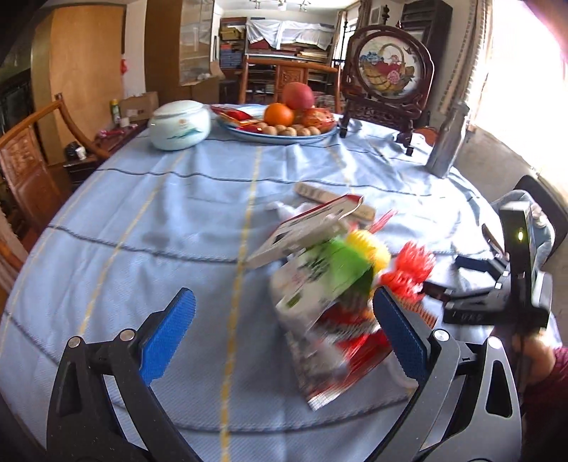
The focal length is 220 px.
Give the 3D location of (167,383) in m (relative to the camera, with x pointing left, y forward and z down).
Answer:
(0.091, 0.119, 0.121)

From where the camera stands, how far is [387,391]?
0.129 metres

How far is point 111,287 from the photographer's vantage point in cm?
16.6

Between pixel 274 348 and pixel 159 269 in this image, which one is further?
pixel 159 269

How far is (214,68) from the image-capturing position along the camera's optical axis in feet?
9.470

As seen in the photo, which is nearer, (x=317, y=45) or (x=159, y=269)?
(x=159, y=269)

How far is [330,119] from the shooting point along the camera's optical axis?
1.549 feet

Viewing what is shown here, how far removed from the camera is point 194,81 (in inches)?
76.14

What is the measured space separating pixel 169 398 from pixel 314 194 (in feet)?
0.838

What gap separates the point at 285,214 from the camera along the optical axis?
0.241 meters

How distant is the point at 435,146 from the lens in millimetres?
443

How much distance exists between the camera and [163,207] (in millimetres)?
260

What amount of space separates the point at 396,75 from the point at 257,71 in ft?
11.433

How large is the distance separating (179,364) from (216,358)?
0.032m

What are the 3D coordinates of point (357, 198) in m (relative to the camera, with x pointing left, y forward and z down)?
(-0.058, 0.167, -0.023)

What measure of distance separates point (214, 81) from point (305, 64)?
82.48 inches

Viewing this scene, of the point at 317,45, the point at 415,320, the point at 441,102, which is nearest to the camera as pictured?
the point at 415,320
